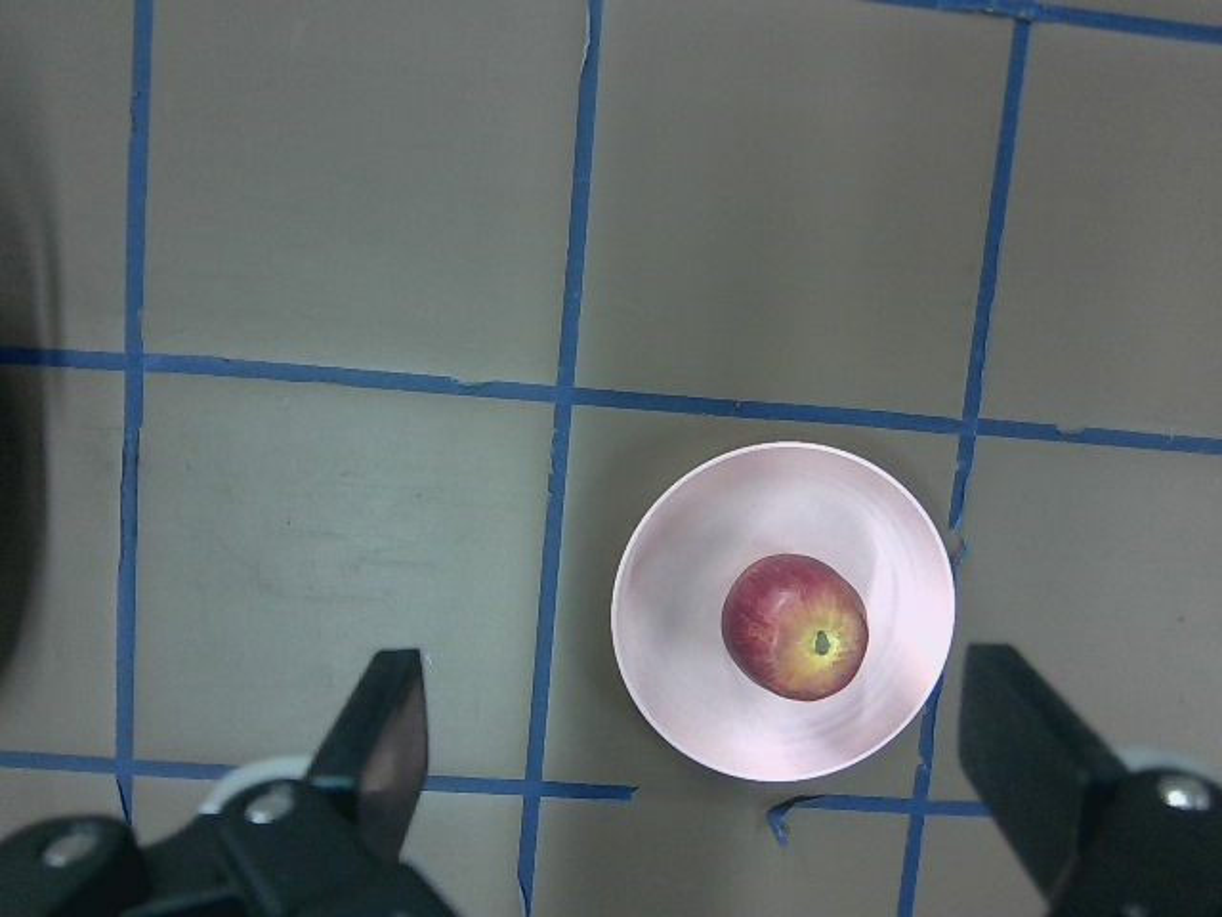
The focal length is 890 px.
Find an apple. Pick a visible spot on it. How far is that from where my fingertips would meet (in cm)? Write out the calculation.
Where the fingertips would meet: pixel (690, 671), depth: about 15.9 cm
Apple: pixel (795, 631), depth: about 45.6 cm
Ahead = object depth - fingertip depth = 45.6 - 15.9 = 29.7 cm
Right of the fingertips: about 7.5 cm
Down from the fingertips: about 5.1 cm
Total distance = sqrt(ahead^2 + right^2 + down^2) = sqrt(29.7^2 + 7.5^2 + 5.1^2) = 31.1 cm
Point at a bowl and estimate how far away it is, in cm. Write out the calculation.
Location: (770, 497)
Edges: (611, 611), (953, 611)
Apparent span = 953 - 611 = 342 px
True span: about 19.6 cm
Distance from the camera = focal length * true span / apparent span = 890 * 19.6 / 342 = 51.0 cm
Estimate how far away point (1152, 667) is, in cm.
55.2
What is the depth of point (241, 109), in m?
0.480
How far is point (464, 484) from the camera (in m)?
0.512
